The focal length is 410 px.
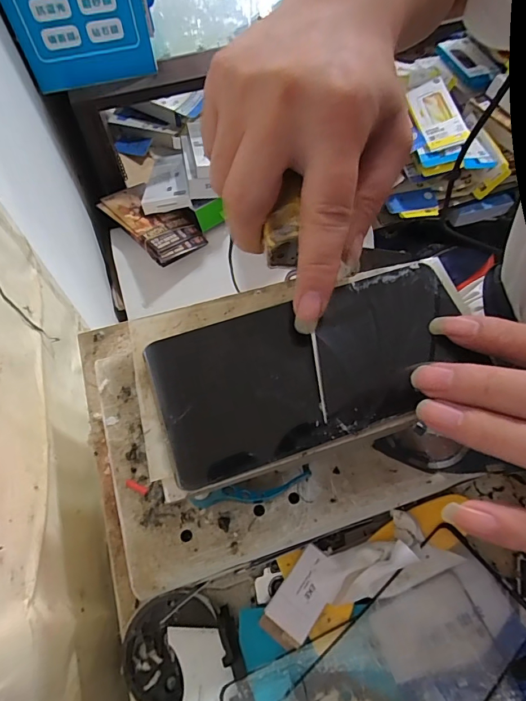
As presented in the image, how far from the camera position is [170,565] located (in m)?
0.21

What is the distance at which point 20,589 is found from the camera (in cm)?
27.0

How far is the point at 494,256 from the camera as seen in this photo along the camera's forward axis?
1129mm

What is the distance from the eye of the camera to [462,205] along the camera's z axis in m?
1.04

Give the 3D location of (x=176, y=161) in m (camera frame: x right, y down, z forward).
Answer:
(-0.197, -0.429, 0.940)

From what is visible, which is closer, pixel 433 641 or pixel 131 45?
pixel 433 641

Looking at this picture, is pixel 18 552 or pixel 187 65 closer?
pixel 18 552

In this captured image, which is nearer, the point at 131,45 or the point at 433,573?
the point at 433,573

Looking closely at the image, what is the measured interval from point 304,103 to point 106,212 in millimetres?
808

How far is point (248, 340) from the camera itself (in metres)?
0.20

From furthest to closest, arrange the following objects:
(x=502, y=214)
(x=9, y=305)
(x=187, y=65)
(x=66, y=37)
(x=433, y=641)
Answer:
(x=502, y=214) > (x=187, y=65) > (x=66, y=37) > (x=9, y=305) > (x=433, y=641)

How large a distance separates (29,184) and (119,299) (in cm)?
26.0

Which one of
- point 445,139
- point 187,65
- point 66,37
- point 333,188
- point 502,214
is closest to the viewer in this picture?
point 333,188

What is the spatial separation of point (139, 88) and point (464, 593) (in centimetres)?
89.4

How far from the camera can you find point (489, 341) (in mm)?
189

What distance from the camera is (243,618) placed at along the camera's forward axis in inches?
9.89

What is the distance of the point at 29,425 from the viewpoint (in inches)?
13.29

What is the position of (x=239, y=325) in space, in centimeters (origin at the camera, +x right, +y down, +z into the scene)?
(-1.2, -1.2, 20.5)

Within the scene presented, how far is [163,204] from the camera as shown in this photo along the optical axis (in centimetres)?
85.0

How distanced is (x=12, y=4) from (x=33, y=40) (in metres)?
0.05

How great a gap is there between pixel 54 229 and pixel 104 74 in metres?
0.30

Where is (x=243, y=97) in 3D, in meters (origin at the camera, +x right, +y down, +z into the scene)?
(-0.009, -0.110, 0.180)

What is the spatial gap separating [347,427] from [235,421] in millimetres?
49
